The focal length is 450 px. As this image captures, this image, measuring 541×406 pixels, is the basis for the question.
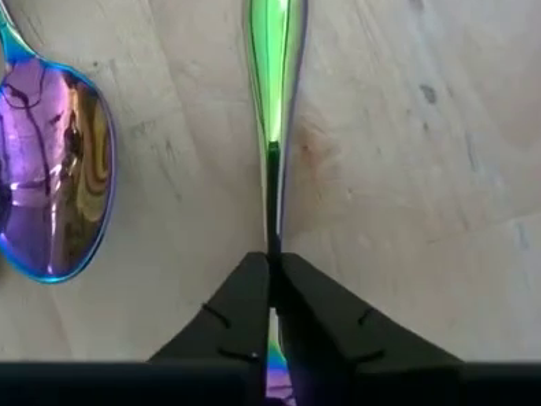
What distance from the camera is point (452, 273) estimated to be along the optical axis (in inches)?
4.59

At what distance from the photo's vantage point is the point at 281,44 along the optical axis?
0.104 meters

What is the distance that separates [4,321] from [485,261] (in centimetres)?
12.9

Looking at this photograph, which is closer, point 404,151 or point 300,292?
point 300,292

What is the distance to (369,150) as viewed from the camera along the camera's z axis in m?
0.111

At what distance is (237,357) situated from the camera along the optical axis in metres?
0.059

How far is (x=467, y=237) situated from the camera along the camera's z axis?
4.56 inches

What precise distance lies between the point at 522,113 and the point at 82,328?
125 millimetres

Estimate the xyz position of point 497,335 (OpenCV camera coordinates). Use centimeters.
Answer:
(5.8, 3.4, 12.0)

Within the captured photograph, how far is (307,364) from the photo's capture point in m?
0.078

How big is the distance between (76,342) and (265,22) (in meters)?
0.097

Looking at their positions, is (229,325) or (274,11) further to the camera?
(274,11)

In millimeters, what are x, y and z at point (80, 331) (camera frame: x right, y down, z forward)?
(-52, 35, 116)

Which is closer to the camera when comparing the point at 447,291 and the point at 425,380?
the point at 425,380

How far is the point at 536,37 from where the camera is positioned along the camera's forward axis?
0.358 ft

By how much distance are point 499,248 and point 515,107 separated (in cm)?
3.5

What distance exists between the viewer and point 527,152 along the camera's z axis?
11.3 centimetres

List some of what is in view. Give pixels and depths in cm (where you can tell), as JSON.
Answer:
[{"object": "thin green-sheened utensil", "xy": [273, 69], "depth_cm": 10.5}, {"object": "spoon", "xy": [44, 165]}]
